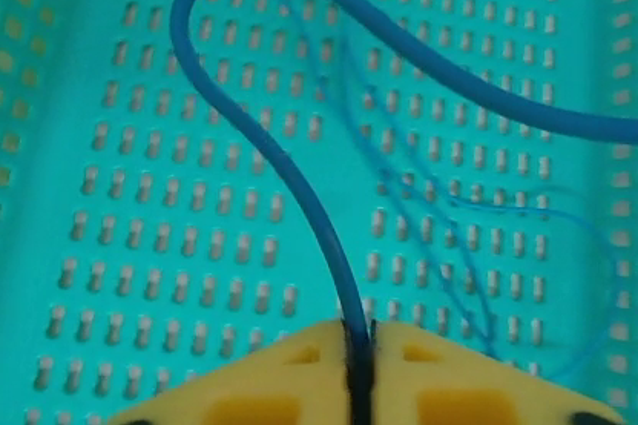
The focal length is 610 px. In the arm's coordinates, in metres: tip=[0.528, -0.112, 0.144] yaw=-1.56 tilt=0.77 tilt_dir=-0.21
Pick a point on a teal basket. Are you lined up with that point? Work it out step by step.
Teal basket: pixel (48, 146)
Spot straight below the gripper: (293, 332)
Error right in the image ≈ -0.082 m
Error up in the image ≈ 0.058 m
Image right, in the arm's axes = (cos(yaw), sin(yaw)) = (cos(-1.56), sin(-1.56)) = (0.011, -1.000)
Image up, in the arm's axes = (-sin(yaw), cos(yaw)) = (1.000, 0.011)
Move = error right × image right + error up × image up = -0.082 × (0.011, -1.000) + 0.058 × (1.000, 0.011) = (0.057, 0.083) m
Goal = tip + move = (0.528, -0.112) + (0.057, 0.083) = (0.585, -0.029) m
Length of the move = √(0.057² + 0.083²) = 0.101 m
Lined up (within 0.02 m)? 0.101 ≥ 0.02, so no
